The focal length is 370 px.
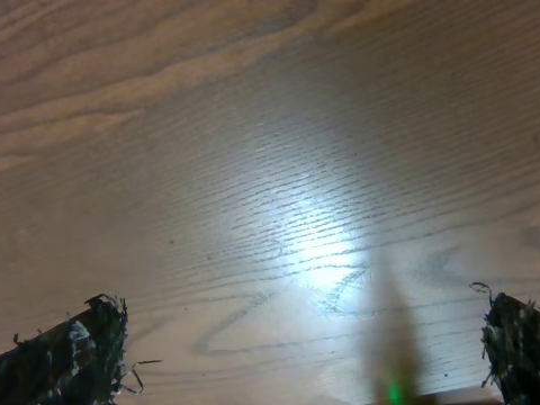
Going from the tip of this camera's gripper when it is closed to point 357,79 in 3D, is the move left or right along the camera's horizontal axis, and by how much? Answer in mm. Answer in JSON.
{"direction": "right", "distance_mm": 51}

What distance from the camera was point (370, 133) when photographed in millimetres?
251

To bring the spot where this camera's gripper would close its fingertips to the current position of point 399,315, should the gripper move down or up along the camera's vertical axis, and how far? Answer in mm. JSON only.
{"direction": "down", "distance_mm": 65}

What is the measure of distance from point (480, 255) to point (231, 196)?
20.3 cm

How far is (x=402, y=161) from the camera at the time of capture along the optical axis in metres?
0.256

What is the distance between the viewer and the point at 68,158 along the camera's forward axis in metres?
0.296

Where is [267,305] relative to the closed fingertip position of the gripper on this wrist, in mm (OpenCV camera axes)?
(-9, 58, 236)

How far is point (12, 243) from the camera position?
34.2 centimetres

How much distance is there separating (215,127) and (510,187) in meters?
0.218

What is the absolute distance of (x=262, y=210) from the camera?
0.290m

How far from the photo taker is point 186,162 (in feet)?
0.926

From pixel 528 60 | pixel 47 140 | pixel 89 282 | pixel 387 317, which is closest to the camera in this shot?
pixel 528 60

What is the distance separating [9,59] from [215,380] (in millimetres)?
335

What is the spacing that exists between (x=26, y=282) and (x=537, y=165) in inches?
17.60

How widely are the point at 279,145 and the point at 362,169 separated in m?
0.063

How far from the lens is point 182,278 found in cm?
33.1

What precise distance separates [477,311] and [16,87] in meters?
0.404

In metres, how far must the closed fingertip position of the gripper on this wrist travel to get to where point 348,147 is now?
0.186

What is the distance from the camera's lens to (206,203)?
0.295 metres

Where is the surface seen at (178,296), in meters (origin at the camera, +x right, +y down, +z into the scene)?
(-0.083, 0.086, 0.342)

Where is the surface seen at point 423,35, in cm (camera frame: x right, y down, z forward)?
(9.6, -10.4, 22.0)

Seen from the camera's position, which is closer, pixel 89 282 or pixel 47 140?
pixel 47 140

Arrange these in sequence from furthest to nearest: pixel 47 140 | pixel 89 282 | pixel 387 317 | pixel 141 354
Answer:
pixel 141 354 > pixel 89 282 > pixel 387 317 > pixel 47 140

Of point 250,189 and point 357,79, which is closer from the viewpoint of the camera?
point 357,79

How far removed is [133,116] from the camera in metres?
0.272

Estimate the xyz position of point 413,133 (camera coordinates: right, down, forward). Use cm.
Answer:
(10.0, -4.8, 24.6)

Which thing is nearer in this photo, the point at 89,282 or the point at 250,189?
the point at 250,189
